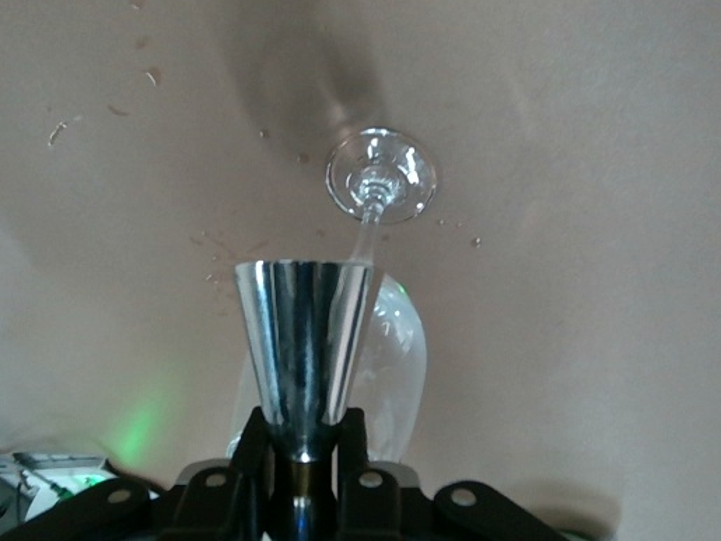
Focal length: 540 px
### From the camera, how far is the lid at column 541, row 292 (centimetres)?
Lid not found.

### Range to point column 167, row 288 (centimetres)?
44.5

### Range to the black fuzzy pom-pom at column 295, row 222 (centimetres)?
No black fuzzy pom-pom in this image.

### Is the cup at column 305, row 341 in excess of 6.3 cm from the lens?
Yes.

